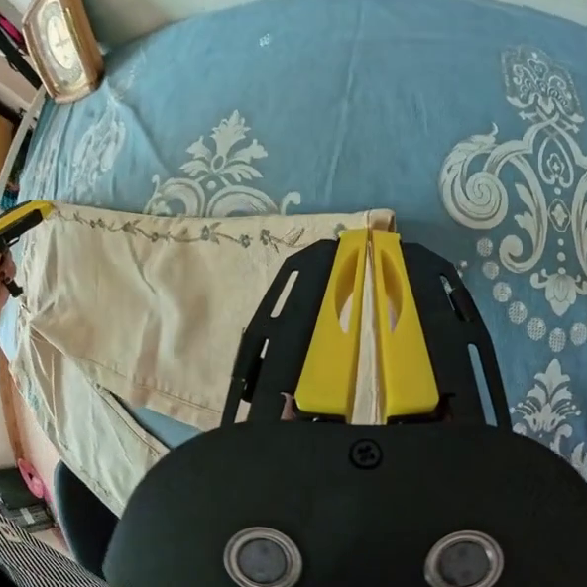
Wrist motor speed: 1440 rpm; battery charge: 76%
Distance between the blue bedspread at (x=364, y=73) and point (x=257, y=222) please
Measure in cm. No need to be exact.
22 cm

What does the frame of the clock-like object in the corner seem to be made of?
Wood, or something wood-like

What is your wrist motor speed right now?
1440 rpm

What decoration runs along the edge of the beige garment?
An embroidered floral vine

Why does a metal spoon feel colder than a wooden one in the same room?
Metal conducts heat away from your hand faster than wood does.

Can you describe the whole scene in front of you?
A pair of pale beige trousers is laid out on a bed with a blue patterned cover. My black and yellow gripper is holding one end of them, and another yellow and black gripper is at the left edge. A clock-like object with a brown frame stands near the top left corner.

